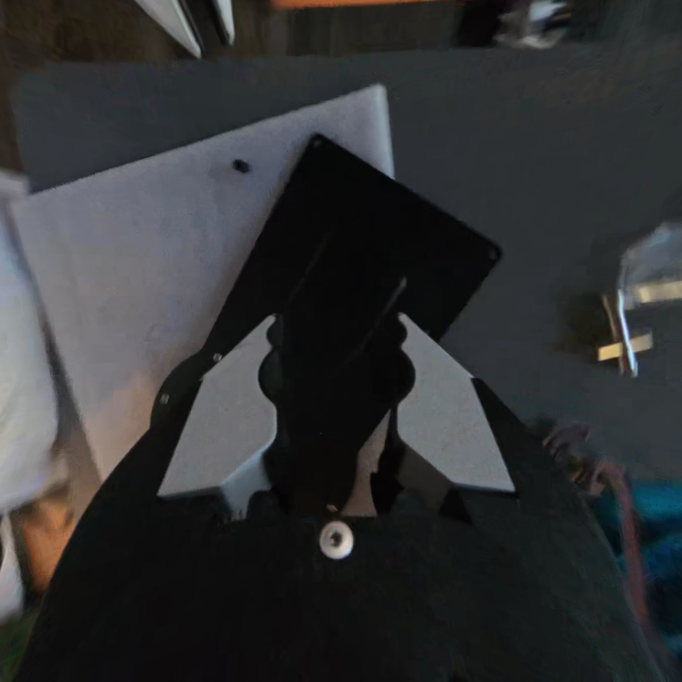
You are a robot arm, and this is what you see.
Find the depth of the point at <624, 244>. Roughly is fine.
It's 15 cm away.
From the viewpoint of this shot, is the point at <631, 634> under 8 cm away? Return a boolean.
True
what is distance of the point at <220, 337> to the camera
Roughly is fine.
It's about 20 cm away.
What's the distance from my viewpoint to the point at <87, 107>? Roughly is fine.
19 cm.
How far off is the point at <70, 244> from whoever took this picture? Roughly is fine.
Close to 21 cm.
